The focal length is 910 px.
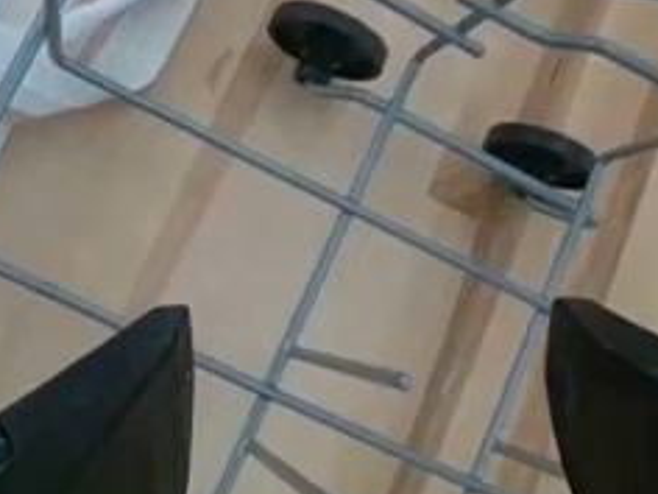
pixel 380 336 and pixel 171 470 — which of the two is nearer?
pixel 171 470

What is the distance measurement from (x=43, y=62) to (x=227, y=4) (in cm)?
8.1

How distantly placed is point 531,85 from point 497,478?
0.521 ft

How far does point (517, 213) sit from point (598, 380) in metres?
0.283

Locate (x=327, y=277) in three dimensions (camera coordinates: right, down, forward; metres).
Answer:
(-0.001, 0.011, 0.345)

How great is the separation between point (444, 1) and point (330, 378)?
159mm

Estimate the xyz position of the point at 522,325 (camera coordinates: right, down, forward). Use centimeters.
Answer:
(7.7, 3.1, 36.7)

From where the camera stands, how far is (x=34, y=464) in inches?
2.63

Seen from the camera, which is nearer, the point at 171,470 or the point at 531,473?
the point at 171,470

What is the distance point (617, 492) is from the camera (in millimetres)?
90

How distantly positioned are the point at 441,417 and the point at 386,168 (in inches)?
3.86

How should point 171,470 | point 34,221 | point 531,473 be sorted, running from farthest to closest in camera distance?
point 531,473 > point 34,221 > point 171,470

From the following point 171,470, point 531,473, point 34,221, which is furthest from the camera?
point 531,473

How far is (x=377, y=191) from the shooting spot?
1.163 ft

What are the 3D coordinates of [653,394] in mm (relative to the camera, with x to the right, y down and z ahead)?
(29, 13, 82)

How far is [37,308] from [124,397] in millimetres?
252

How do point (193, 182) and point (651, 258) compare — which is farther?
point (651, 258)

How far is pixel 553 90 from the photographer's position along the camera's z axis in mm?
380

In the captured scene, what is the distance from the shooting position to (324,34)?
320 mm

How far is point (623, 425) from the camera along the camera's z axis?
0.287 feet

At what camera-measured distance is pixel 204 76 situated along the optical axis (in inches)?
13.33

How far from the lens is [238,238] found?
337 mm

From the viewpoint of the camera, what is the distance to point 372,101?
33.6 centimetres
